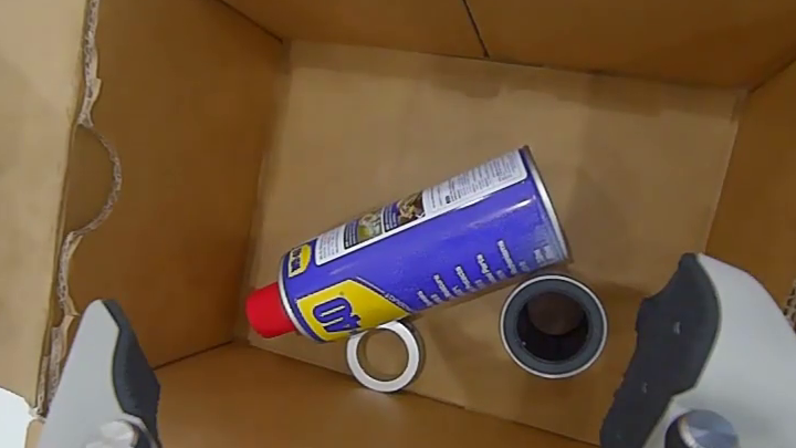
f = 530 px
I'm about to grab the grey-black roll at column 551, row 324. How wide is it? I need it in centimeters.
Just about 5.2 cm.

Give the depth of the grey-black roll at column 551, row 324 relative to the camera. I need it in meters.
About 0.283 m from the camera.

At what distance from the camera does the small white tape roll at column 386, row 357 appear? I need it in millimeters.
Close to 356 mm.

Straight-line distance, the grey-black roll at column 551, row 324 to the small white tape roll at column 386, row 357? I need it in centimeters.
About 12.0 cm.

